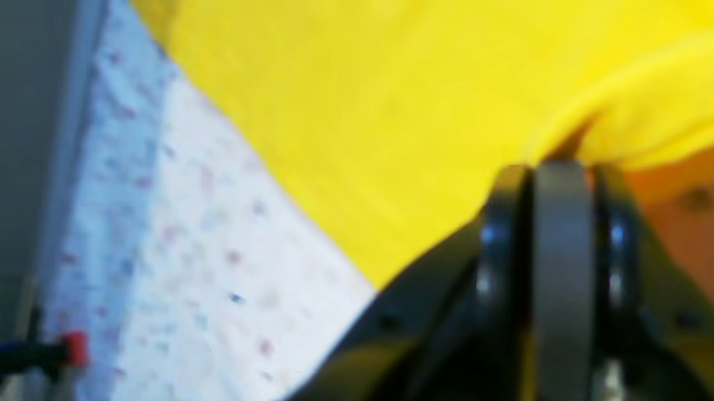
Input: checking depth order, point (x=374, y=56) or point (x=134, y=312) nearer the camera?
A. point (x=134, y=312)
B. point (x=374, y=56)
Output: B.
Input: Taking point (x=340, y=389) as the closer one, how much farther is point (x=381, y=279)?
A. 137 mm
B. 205 mm
C. 307 mm
Output: B.
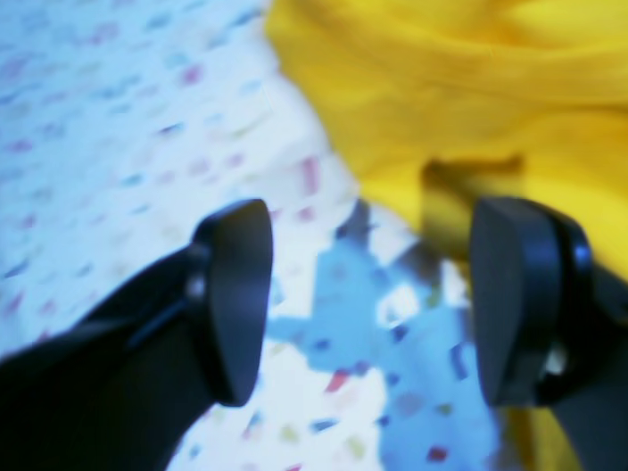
Input: checking depth order, point (x=581, y=22) or point (x=148, y=150) nearer the camera?
A. point (x=581, y=22)
B. point (x=148, y=150)
Output: A.
Input: Taking point (x=582, y=198) as the closer one, how much farther is point (x=51, y=283)?
A. 179 mm
B. 350 mm
Output: A.
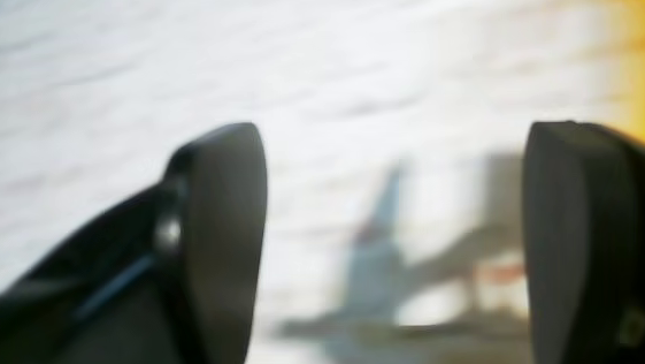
Input: checking depth order, point (x=634, y=264) or point (x=113, y=130) nearer the camera?
A. point (x=634, y=264)
B. point (x=113, y=130)
Output: A.
Input: Taking point (x=155, y=242) as the closer one, how much farther is point (x=515, y=245)?
A. 151 mm
B. 94 mm
C. 58 mm
Output: A.
